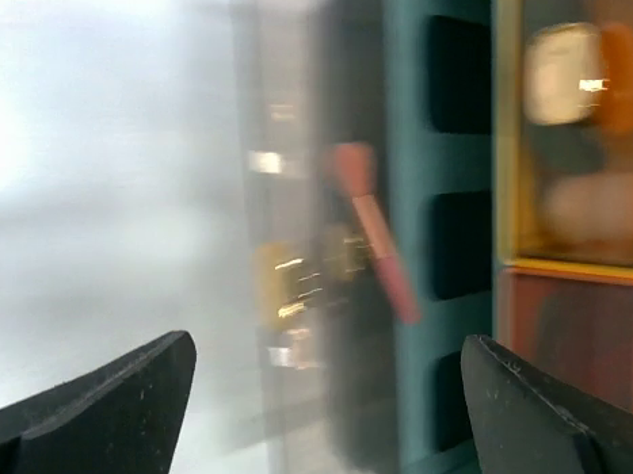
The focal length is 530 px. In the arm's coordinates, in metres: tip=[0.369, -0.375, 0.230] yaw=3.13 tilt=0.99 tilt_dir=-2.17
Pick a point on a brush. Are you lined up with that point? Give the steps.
Brush: pixel (373, 229)
Where the gripper would land if lowered vertically: (112, 282)
Gap right in the image ≈ 0.116 m
Gap up in the image ≈ 0.030 m
Image right, in the arm's axes = (cos(yaw), sin(yaw)) = (cos(3.13), sin(3.13)) = (-1.000, 0.012)
Image up, in the arm's axes = (-sin(yaw), cos(yaw)) = (-0.012, -1.000)
Move = gap right · image right + gap up · image up = 0.116 · (-1.000, 0.012) + 0.030 · (-0.012, -1.000) = (-0.116, -0.029) m
New position = tip + move = (0.369, -0.375) + (-0.116, -0.029) = (0.253, -0.404) m
Distance to move = √((-0.116)² + (-0.029)²) = 0.120 m
Lined up (within 0.02 m)? 0.120 ≥ 0.02, so no
